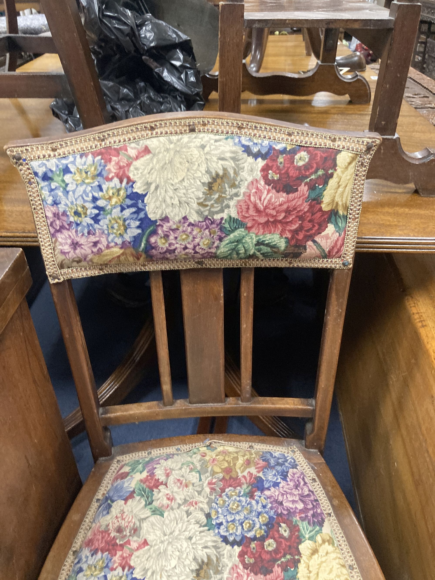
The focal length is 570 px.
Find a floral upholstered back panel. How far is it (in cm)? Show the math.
Position in the image: (196, 194)
Edge pixels: (30, 200), (361, 191)
Apparent size = √((361 − 30)² + (200 − 191)²) = 331 px
True size ≈ 40.0 cm
Distance from the camera = focal length × true size ÷ apparent size = 570 × 40.0 ÷ 331 = 68.9 cm
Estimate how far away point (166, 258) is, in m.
0.750
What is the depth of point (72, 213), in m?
0.701
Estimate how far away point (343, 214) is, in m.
0.723
